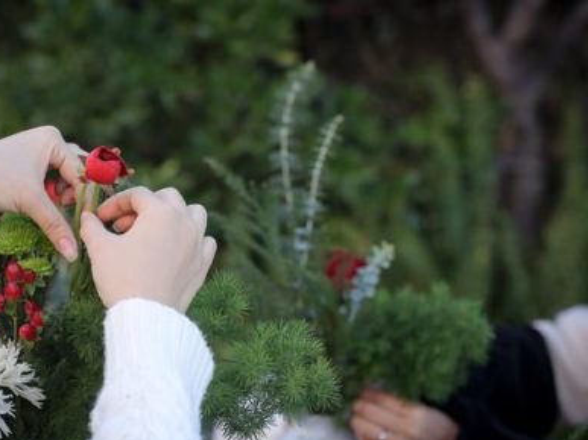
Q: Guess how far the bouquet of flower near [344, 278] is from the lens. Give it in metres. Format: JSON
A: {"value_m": 1.355}
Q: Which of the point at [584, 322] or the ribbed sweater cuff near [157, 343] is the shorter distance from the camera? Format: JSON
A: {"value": "ribbed sweater cuff near [157, 343]"}
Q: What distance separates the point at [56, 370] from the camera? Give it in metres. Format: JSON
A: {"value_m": 1.037}
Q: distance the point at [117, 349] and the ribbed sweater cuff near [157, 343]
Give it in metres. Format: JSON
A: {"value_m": 0.027}
